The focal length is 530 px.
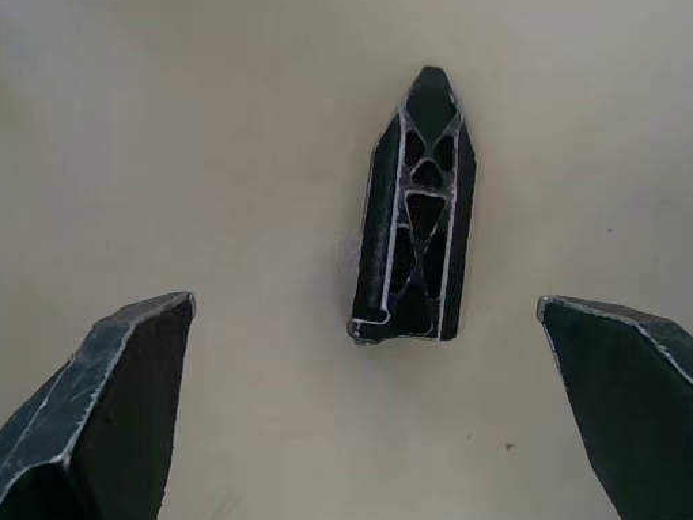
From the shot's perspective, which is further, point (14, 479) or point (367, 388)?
point (367, 388)

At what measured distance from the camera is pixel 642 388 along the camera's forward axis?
0.08m

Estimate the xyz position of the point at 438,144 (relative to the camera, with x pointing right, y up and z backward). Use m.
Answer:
(0.024, 0.030, -0.140)

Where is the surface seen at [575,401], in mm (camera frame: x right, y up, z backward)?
(41, -25, -95)

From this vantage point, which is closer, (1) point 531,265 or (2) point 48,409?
(2) point 48,409

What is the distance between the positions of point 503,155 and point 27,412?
0.13m

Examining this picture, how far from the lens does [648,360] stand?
74 mm

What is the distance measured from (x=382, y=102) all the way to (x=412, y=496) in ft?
0.36

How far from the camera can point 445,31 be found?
0.15m

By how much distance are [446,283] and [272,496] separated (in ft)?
0.26

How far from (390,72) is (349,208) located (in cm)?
4.1

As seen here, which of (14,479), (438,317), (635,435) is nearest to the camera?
(14,479)

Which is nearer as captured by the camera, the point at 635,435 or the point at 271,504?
the point at 635,435

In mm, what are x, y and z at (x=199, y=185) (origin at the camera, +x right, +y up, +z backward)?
(-43, 22, -156)

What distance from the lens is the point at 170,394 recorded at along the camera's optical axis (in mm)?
88

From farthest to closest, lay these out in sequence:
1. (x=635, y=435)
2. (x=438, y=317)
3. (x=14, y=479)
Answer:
(x=438, y=317) > (x=635, y=435) > (x=14, y=479)

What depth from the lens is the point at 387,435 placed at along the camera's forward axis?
15.0 centimetres

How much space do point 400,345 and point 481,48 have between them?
0.09 meters

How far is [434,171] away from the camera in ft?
0.46

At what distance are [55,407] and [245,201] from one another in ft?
0.33

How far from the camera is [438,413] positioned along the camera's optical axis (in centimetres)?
14.9

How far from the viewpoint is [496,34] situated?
151 mm

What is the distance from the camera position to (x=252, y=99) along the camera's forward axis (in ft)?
0.51
